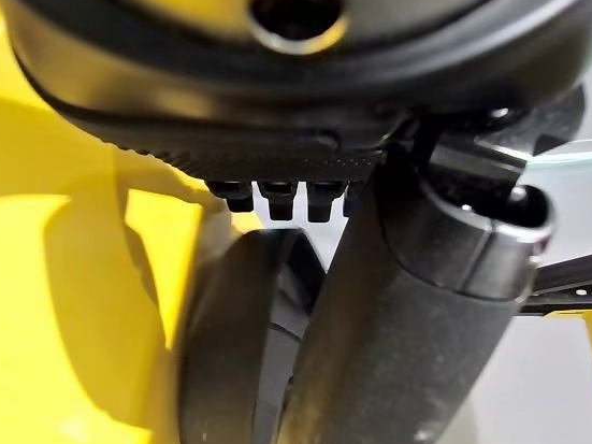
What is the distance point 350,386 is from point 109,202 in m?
0.092

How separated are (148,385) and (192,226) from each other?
2.44 inches

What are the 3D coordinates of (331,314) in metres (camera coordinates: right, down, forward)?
(0.007, 0.019, 0.065)

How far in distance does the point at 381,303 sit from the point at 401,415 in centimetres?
2.5

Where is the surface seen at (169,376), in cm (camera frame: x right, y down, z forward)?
(-4.8, 5.9, 12.3)

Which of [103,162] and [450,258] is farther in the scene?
[103,162]

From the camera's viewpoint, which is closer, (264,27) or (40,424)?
(264,27)

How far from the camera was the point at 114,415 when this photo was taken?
0.103 metres

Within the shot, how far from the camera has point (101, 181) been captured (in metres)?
0.107

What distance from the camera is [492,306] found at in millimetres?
52

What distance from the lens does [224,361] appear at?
12.1cm

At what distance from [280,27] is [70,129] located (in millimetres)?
80

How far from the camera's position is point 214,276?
0.143 metres

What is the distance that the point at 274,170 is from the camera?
3.00 inches

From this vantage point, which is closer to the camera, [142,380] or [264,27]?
[264,27]

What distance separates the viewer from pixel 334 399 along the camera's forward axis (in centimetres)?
6.6

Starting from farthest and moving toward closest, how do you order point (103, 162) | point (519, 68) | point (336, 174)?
point (103, 162) → point (336, 174) → point (519, 68)

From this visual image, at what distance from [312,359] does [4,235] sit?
80 mm

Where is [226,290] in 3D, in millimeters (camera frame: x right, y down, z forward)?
(-29, 29, 135)

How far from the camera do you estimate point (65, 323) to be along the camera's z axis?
9.3 centimetres

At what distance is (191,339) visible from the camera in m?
0.128

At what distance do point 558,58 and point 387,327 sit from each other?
4.9 centimetres

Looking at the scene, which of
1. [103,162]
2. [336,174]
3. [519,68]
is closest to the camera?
[519,68]
